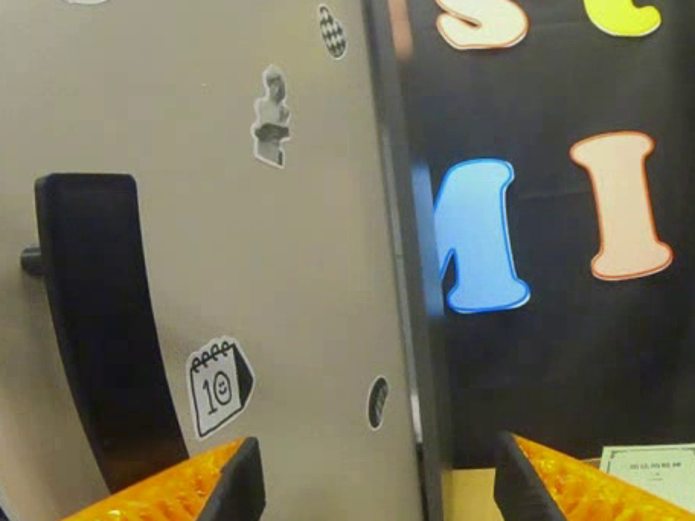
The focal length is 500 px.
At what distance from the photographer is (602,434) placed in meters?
0.712

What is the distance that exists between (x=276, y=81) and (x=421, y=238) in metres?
0.185

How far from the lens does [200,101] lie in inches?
8.12

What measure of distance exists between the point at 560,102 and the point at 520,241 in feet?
0.915

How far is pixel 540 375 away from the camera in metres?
0.744

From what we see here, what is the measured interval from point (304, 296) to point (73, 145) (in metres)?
0.161

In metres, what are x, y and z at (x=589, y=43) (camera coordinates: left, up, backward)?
(-0.421, 0.431, -0.695)

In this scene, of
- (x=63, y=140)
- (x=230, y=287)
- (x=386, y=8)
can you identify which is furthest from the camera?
(x=386, y=8)

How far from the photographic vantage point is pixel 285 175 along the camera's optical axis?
0.866 ft

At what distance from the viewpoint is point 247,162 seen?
236 millimetres

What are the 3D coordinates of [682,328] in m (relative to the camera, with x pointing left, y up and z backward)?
(-0.552, -0.136, -0.661)

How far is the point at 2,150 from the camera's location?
12.5 cm

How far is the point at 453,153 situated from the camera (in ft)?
2.533

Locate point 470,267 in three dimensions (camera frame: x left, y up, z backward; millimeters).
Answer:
(-199, -14, -767)

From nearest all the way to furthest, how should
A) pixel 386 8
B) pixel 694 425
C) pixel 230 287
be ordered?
pixel 230 287, pixel 386 8, pixel 694 425

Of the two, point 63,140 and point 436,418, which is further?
point 436,418

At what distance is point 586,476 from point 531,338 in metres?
0.687

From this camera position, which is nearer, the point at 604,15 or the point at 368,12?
the point at 368,12

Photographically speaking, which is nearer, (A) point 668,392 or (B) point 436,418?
(B) point 436,418

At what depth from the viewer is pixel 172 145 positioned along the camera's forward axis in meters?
0.193

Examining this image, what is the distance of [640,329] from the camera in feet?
2.260

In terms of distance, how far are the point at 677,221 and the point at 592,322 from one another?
240 millimetres

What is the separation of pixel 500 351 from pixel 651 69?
2.030 feet
